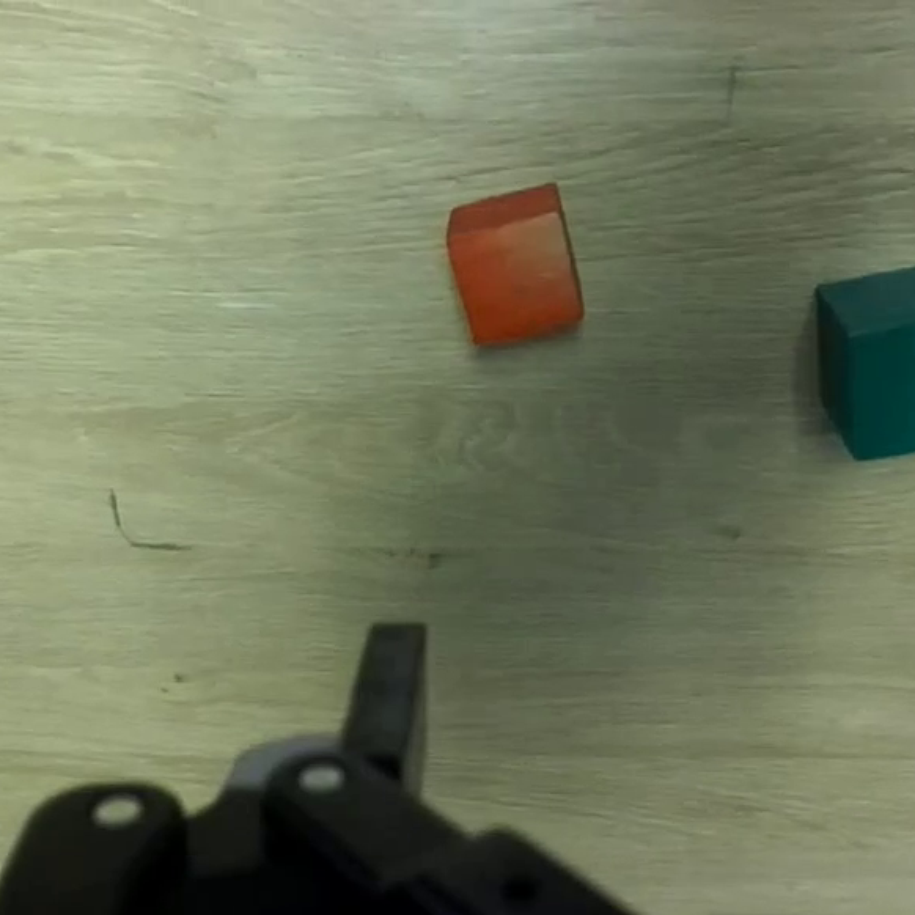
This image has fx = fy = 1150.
When swapping the green cube at pixel (907, 324) and the orange cube at pixel (510, 230), which object travels toward the right of the frame: the orange cube at pixel (510, 230) or the green cube at pixel (907, 324)? -> The orange cube.
Suppose wrapping paper unrolled sideways across the frame reached the orange cube at pixel (510, 230) first and the green cube at pixel (907, 324) second. Which edge, right or left, did it start at? -> Left.
